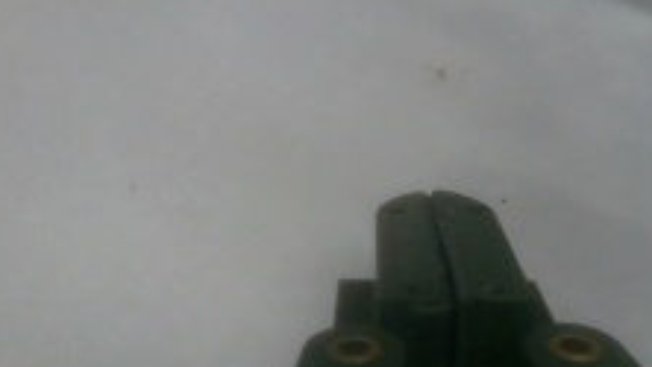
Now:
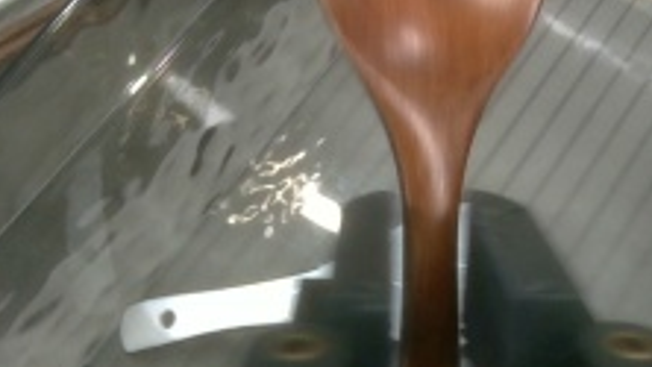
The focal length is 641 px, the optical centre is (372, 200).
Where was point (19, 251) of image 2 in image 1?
out of view
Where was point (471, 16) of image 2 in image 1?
out of view
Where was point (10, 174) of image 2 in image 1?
out of view
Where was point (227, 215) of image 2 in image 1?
out of view
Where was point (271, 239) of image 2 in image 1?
out of view
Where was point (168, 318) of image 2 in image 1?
out of view
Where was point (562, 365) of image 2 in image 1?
on the gripper
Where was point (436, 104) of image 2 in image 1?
out of view
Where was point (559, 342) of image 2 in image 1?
on the gripper
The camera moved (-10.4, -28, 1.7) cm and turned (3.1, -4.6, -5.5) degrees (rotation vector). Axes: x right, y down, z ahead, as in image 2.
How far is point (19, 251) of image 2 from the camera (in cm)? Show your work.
Same point in image 1: out of view, so can't triangulate
Depth by eye ≈ 16.2 cm
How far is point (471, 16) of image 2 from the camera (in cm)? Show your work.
Same point in image 1: out of view, so can't triangulate
Depth by eye ≈ 8.1 cm
